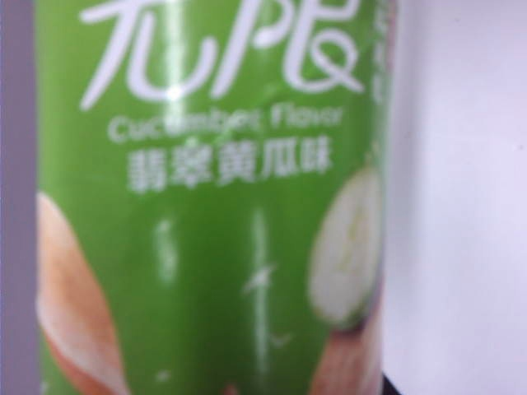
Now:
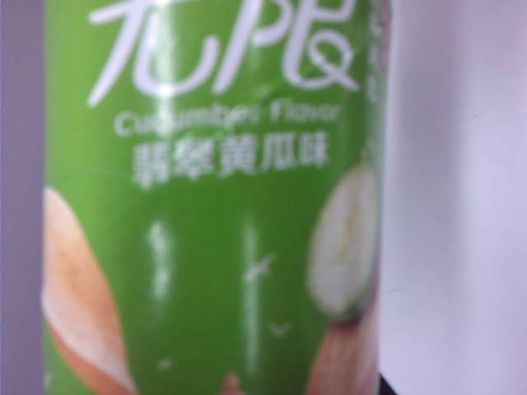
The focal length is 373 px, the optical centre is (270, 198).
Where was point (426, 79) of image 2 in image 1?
out of view
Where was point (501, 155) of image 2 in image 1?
[479, 63]
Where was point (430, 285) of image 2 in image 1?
[395, 205]
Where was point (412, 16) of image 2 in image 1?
out of view
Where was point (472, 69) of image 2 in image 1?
out of view
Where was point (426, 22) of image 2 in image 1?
out of view
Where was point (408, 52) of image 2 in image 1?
out of view
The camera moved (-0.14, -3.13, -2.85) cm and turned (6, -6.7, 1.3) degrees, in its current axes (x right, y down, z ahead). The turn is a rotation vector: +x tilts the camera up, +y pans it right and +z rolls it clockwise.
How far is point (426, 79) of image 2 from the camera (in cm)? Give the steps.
Same point in image 1: out of view, so can't triangulate
Depth by eye ~ 26.3 cm
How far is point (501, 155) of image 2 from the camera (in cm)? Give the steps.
Same point in image 1: (479, 63)
Lens distortion: small
With the camera's turn undone = (479, 63) rotated by (-6, 6.7, -1.3) degrees = (529, 92)
Shift in y = 92 - 155 = -63 px
Pixels from centre = 92 - 198 = -106 px
Depth = (focal length * move down - pixels from centre * move ahead) / shift = (373 * (-3.13) - (-106) * (-2.85)) / (-63) = (-1167.49 - 302.1) / (-63) = -1469.59 / (-63) = 23.3 cm
